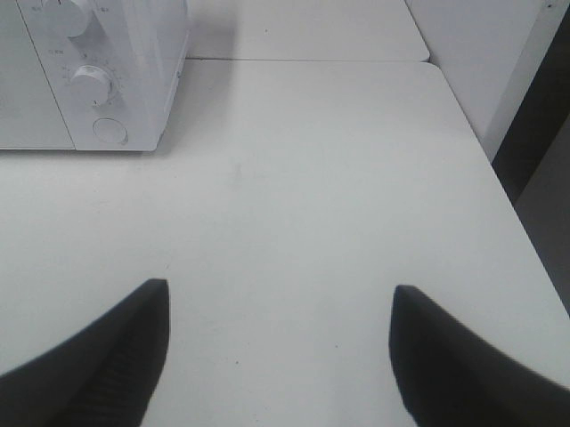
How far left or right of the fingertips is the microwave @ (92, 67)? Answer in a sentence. To be in line with the microwave, the fingertips should slide 17.9 cm left.
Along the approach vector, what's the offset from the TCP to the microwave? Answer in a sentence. Depth-wise, along the approach, the microwave lies in front of the fingers by 35.2 cm.
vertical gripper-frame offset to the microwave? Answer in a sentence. Relative to where the jaws point in the wrist view, the microwave is 3.4 cm up.
